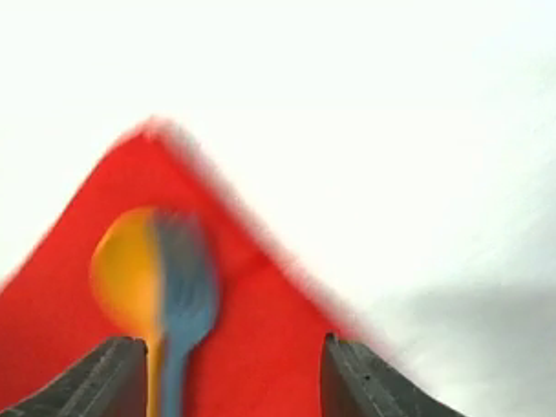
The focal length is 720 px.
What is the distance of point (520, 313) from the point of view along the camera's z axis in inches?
8.85

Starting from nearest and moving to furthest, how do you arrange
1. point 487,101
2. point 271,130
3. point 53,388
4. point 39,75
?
point 53,388 < point 487,101 < point 271,130 < point 39,75

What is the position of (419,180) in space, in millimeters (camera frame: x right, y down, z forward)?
(45, -9, 234)

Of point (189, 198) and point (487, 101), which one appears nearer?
point (487, 101)

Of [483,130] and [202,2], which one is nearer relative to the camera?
[483,130]

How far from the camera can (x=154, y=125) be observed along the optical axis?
262mm

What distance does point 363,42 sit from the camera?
0.783 feet

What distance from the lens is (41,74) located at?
280mm

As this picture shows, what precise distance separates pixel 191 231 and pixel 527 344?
0.116 m

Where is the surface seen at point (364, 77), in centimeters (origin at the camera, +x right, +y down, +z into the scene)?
(2.8, -4.2, 23.9)

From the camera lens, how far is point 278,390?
0.247 m

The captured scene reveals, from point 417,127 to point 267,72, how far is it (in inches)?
2.15

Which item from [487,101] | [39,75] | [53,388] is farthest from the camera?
[39,75]

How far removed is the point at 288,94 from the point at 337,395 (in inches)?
5.33

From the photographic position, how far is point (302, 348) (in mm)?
243

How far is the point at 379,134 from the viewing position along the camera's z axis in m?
0.238

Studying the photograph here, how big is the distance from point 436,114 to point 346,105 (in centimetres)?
2.9

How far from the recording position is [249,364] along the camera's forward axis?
0.250 m

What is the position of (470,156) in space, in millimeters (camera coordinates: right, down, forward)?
(60, -16, 228)

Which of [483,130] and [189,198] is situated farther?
[189,198]

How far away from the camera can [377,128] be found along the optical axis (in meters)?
0.238

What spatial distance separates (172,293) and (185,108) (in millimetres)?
66

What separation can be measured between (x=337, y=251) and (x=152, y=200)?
0.230 feet
